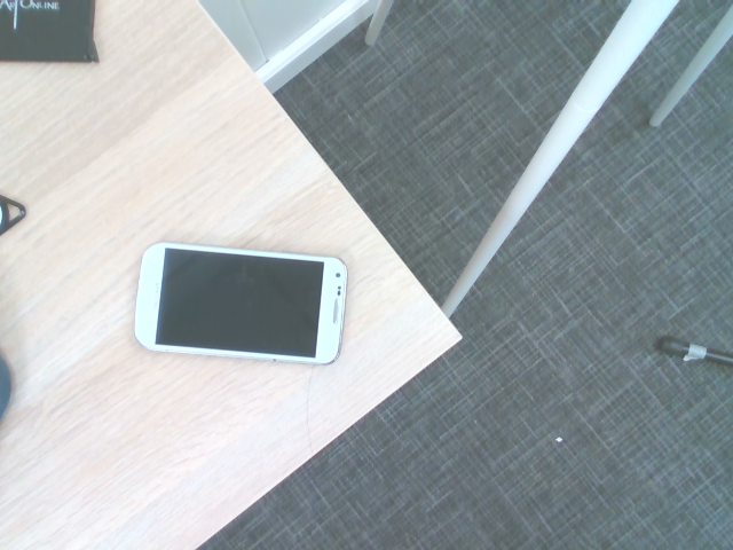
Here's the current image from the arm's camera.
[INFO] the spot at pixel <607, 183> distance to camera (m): 1.231
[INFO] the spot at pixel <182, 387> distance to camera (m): 0.449
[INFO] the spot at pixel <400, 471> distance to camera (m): 1.203
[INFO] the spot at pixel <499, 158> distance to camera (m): 1.248
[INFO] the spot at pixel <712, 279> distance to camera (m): 1.223
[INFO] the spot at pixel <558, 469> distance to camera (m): 1.199
